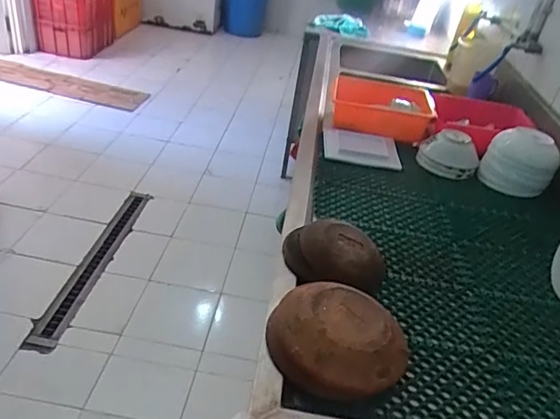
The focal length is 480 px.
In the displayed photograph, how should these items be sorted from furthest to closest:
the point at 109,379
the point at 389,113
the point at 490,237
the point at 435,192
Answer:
1. the point at 109,379
2. the point at 389,113
3. the point at 435,192
4. the point at 490,237

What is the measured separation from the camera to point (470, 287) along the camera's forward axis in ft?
2.947

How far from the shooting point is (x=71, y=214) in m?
2.115

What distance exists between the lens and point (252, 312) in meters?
2.076

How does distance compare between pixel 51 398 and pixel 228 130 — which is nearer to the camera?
pixel 51 398

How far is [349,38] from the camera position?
226.0 centimetres

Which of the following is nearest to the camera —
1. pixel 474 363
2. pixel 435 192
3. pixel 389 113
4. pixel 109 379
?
pixel 474 363

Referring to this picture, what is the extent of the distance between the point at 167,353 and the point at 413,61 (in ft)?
5.590

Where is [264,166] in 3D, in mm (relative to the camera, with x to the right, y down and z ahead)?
(-86, -234, 2614)

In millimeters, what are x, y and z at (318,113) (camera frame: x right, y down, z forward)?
(119, -295, 1474)

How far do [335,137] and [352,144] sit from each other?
0.267 feet

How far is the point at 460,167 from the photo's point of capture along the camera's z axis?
1.254 metres

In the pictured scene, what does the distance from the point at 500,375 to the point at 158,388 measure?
1119mm

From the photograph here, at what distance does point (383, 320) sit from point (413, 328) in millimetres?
109

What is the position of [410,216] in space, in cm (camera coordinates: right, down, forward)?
(29.2, 1.6, 108.1)

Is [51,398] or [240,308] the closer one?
[51,398]

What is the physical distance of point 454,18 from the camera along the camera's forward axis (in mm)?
2626

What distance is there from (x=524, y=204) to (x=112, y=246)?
153.1 centimetres

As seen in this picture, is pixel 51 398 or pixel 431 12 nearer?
pixel 51 398

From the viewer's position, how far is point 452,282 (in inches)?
35.73

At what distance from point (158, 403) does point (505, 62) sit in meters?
1.575

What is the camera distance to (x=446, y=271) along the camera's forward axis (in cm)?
93.5

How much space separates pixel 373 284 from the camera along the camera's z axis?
854mm
